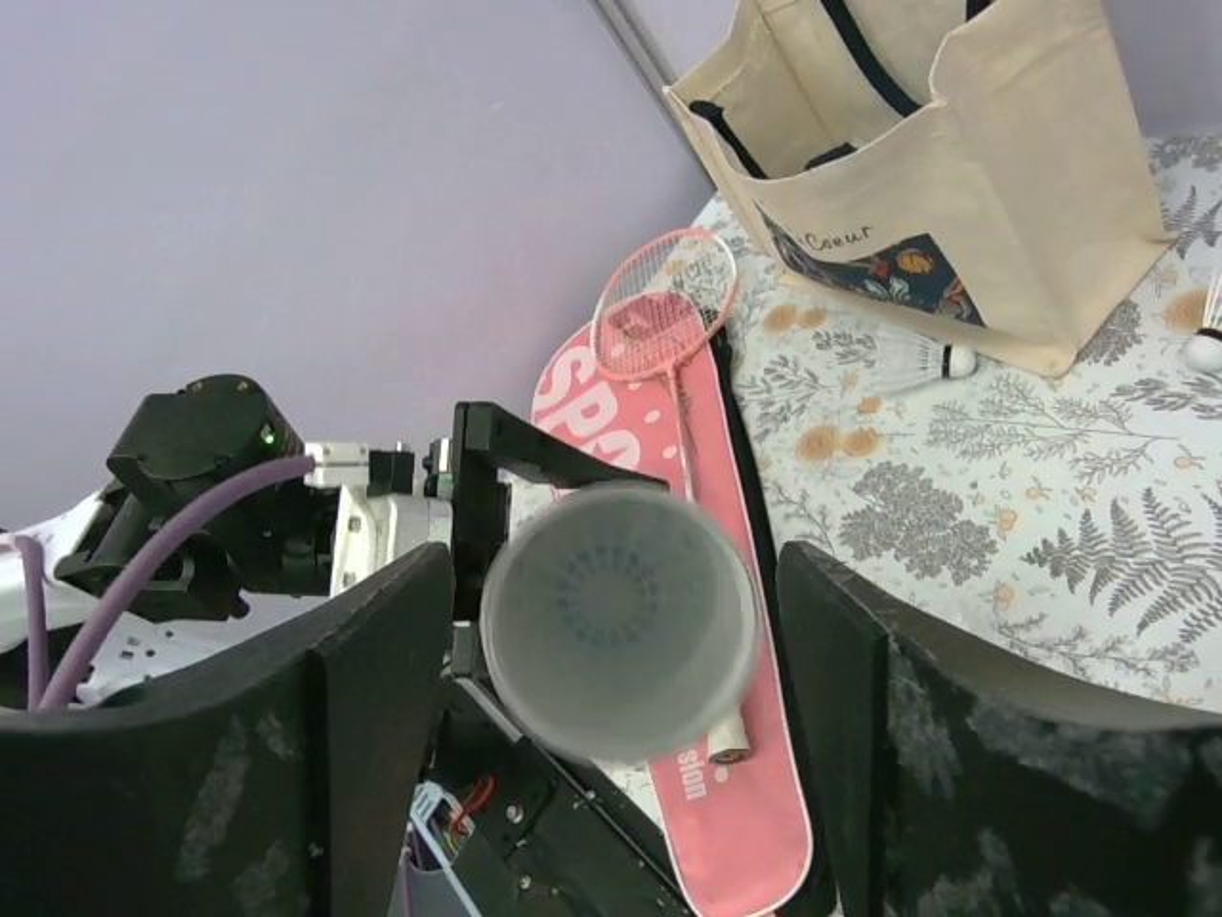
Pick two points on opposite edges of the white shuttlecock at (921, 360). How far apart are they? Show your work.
Physical span ≈ 7.7 cm
Opposite edges: (877, 360), (976, 360)
Apparent span = 976 − 877 = 99 px
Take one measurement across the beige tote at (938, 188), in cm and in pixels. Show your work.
Physical span ≈ 34.6 cm
Opposite edges: (718, 188), (1154, 188)
Apparent span = 1154 − 718 = 436 px
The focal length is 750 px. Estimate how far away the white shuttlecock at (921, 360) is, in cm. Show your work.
Distance = focal length × physical span ÷ apparent span = 750 × 7.7 ÷ 99 = 58.3 cm
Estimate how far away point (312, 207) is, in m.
0.76
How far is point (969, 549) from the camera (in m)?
0.53
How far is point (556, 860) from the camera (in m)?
0.58
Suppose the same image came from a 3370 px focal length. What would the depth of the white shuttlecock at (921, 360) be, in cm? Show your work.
Distance = focal length × physical span ÷ apparent span = 3370 × 7.7 ÷ 99 = 262.1 cm
